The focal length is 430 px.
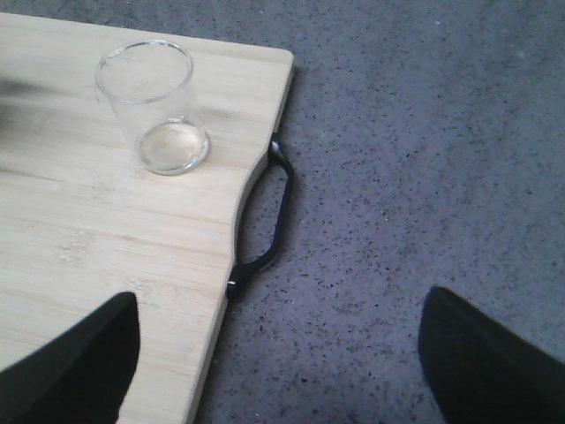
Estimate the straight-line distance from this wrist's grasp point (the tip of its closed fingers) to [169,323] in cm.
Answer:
10.7

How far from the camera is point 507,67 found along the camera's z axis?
34.5cm

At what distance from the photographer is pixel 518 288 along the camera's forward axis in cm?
23.7

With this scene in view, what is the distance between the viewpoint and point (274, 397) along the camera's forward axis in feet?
0.666

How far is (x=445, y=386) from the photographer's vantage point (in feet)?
0.340

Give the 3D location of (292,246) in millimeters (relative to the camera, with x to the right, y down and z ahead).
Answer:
(4, 25, 249)

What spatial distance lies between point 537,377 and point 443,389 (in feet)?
0.113

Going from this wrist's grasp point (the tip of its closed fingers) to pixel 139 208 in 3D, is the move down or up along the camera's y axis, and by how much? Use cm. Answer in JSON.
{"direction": "up", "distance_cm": 2.9}

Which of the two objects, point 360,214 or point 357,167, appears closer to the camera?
point 360,214

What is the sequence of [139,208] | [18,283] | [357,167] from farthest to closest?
[357,167], [139,208], [18,283]

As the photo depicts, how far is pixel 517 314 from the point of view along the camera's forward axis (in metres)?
0.229

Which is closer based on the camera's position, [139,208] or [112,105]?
[112,105]

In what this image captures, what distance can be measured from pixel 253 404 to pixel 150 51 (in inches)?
7.51

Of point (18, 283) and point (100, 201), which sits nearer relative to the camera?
point (18, 283)

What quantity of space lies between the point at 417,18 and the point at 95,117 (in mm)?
280

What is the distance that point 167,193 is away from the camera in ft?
0.821

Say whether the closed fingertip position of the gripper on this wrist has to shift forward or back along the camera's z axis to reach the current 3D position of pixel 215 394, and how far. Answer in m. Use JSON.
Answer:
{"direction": "forward", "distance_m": 0.086}

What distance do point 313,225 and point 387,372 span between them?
0.293ft

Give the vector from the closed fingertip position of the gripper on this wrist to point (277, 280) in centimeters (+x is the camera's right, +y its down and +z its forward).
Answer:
(-0.5, 1.1, 12.0)

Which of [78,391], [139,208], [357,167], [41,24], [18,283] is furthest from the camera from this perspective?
[41,24]

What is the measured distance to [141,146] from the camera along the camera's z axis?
246 millimetres

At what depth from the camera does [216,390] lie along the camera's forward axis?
0.670 ft

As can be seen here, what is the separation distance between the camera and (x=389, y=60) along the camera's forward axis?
34.9 centimetres

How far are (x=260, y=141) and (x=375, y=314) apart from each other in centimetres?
12.5

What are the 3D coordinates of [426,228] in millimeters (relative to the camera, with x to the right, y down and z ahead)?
(84, 15, 258)

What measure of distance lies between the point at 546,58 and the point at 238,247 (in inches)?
11.62

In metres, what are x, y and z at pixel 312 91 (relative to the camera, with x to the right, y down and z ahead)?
(0.019, -0.084, 0.327)
